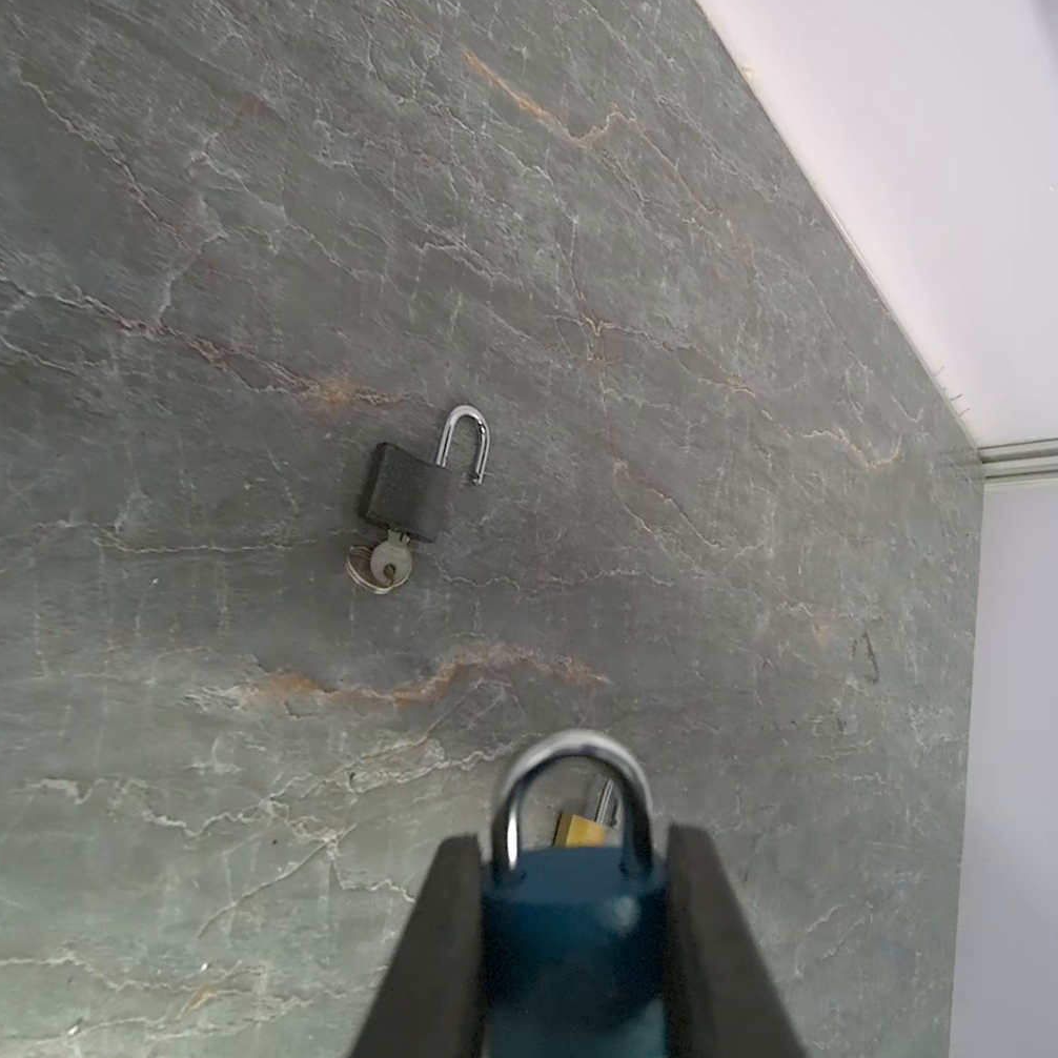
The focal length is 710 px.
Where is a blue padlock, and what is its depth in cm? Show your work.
Position in the image: (569, 899)
Edge pixels: (483, 904), (665, 904)
Size in the image = 665 - 483 = 182 px
Physical size: about 2.1 cm
Distance from the camera = focal length * physical size / size in the image = 710 * 2.1 / 182 = 8.2 cm
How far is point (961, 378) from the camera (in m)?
0.747
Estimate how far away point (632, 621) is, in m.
0.368
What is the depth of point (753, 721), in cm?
43.4
